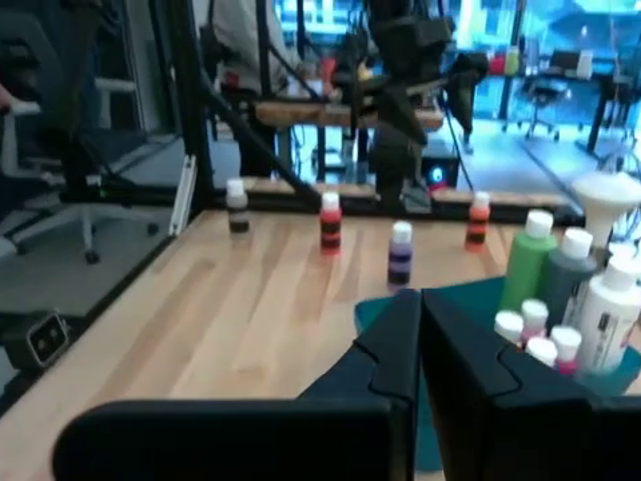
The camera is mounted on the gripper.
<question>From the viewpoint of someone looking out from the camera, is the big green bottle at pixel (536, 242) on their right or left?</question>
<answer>right</answer>
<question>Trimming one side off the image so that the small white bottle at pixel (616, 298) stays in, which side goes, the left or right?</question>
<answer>left</answer>
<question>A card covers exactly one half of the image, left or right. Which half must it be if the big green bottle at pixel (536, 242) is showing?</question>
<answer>left</answer>
